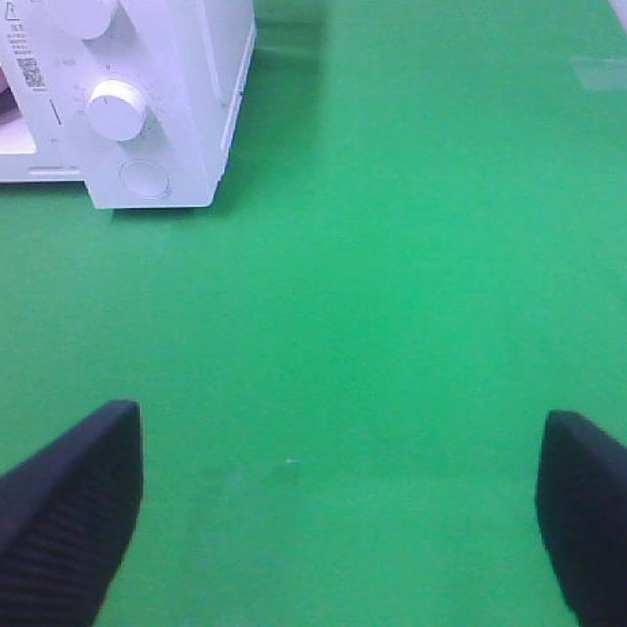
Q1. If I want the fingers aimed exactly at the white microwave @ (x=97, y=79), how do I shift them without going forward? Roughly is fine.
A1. 6 inches to the left, 1 inch up.

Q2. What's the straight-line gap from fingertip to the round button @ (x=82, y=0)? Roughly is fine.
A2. About 14 inches.

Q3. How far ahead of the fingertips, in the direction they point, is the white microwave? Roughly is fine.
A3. About 14 inches.

